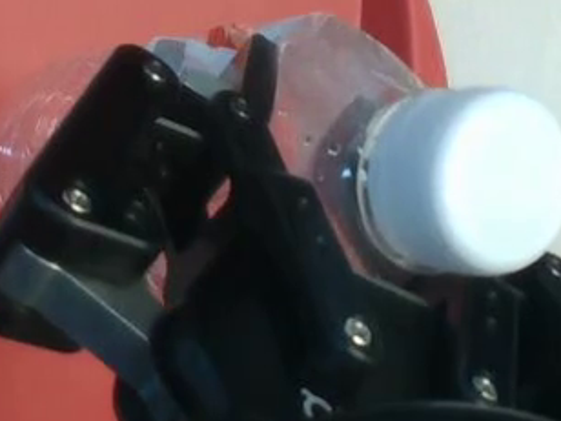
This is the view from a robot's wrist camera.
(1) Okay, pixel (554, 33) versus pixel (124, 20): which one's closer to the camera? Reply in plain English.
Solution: When pixel (554, 33) and pixel (124, 20) are compared by distance to the camera, the closer is pixel (124, 20).
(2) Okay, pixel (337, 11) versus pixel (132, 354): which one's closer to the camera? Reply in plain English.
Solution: When pixel (337, 11) and pixel (132, 354) are compared by distance to the camera, the closer is pixel (132, 354).
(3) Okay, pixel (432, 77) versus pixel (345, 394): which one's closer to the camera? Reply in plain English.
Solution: When pixel (432, 77) and pixel (345, 394) are compared by distance to the camera, the closer is pixel (345, 394).
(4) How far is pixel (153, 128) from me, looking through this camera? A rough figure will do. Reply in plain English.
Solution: In camera coordinates, pixel (153, 128) has a depth of 185 mm.
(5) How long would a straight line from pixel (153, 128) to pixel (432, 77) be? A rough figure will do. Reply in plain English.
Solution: Measured in 3D, the distance from pixel (153, 128) to pixel (432, 77) is 322 mm.
